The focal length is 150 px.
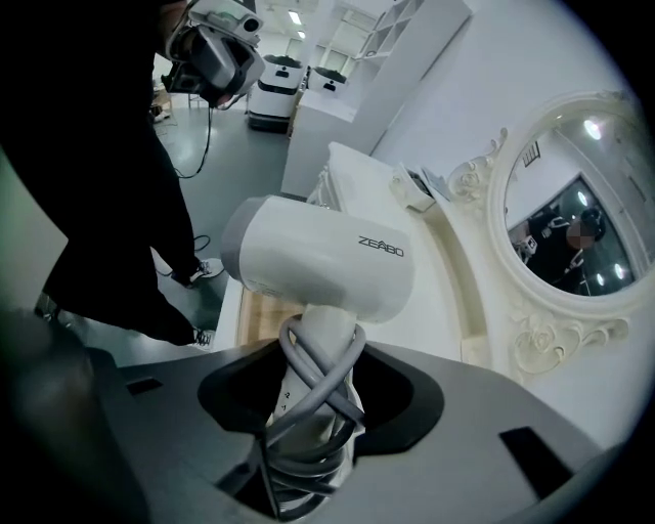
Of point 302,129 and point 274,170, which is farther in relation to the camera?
point 274,170

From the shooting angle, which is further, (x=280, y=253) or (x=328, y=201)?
(x=328, y=201)

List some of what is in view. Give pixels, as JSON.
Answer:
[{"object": "cord", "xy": [319, 359]}]

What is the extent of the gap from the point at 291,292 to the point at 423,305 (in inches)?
12.74

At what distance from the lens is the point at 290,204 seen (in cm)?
9.8

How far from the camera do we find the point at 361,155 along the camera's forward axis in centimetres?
52.8

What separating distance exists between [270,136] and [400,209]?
89.32 inches

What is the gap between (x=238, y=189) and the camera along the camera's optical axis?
1.201 metres

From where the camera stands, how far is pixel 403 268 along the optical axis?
90mm

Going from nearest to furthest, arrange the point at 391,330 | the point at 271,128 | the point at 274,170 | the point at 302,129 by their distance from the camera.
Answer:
the point at 391,330
the point at 302,129
the point at 274,170
the point at 271,128

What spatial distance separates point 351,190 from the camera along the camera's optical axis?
15.07 inches

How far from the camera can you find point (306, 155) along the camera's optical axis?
3.372 feet

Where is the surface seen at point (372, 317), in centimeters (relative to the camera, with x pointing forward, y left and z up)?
(9.9, -3.1, -3.7)

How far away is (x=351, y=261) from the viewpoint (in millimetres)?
89

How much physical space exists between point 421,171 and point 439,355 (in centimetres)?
56.7

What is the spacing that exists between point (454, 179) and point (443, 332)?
20.71 inches

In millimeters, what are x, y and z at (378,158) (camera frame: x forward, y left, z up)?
(948, -369, 745)

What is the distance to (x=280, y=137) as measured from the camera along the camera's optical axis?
69.86 inches
